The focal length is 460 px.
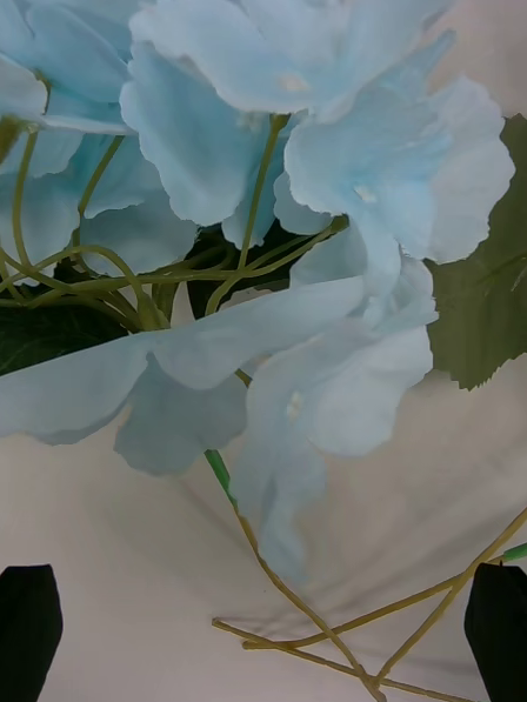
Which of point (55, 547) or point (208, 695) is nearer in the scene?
point (55, 547)

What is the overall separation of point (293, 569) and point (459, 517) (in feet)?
0.27

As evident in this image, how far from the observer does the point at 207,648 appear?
9.52 inches

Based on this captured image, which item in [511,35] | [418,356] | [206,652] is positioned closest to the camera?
[418,356]

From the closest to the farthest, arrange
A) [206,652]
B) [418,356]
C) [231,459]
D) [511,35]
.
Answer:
[418,356]
[511,35]
[231,459]
[206,652]

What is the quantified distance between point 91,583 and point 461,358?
0.642ft

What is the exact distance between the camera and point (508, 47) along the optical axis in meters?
0.14

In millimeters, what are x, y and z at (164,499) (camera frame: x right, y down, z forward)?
(-43, 65, 201)

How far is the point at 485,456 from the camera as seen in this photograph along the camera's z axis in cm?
20.0

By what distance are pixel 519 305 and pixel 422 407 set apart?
2.10 inches

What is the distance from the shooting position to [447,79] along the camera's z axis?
0.465 feet

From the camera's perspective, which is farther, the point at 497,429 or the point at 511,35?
the point at 497,429

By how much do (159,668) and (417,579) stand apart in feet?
0.48

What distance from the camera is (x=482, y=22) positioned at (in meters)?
0.14

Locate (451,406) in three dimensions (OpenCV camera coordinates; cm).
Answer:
(7.7, 2.3, 18.9)

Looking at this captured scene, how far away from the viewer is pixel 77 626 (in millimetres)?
230

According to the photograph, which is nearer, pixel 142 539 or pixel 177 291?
pixel 177 291

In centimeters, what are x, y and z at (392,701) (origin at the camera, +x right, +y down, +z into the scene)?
(7.6, 20.7, 26.9)

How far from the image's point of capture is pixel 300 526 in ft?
0.69

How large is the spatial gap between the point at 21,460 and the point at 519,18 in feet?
0.77

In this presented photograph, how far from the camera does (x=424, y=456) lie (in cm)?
19.9

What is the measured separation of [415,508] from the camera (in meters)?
0.21

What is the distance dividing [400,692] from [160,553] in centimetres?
17.3
